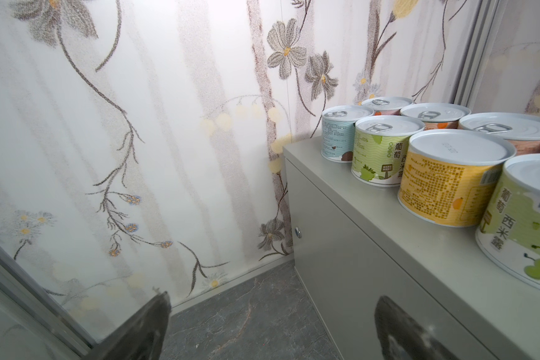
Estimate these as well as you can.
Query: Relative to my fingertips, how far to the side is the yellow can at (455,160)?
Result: 15.1 cm to the right.
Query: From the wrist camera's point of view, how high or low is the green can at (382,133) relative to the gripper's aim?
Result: 3.0 cm up.
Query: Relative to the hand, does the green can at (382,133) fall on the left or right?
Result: Right.
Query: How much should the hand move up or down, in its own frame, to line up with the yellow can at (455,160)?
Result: 2.8 cm up.
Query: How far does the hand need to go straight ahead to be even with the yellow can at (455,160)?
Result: 9.4 cm.
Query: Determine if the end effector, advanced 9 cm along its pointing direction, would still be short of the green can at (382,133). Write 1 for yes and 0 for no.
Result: 1
